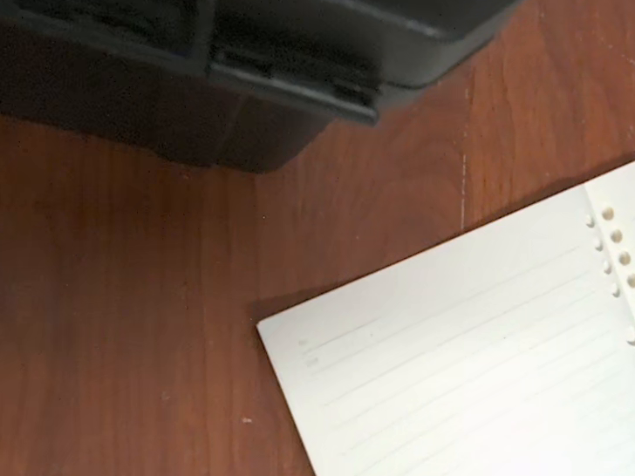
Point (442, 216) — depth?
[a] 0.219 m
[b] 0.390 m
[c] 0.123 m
[a]
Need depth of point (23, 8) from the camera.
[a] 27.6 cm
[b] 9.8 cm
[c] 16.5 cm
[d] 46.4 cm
[b]
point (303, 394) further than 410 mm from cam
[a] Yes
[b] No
[b]
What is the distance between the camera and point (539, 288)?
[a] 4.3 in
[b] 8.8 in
[b]
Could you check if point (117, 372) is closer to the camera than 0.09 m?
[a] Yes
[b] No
[b]
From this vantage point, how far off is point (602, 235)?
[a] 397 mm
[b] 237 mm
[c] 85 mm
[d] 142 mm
[b]
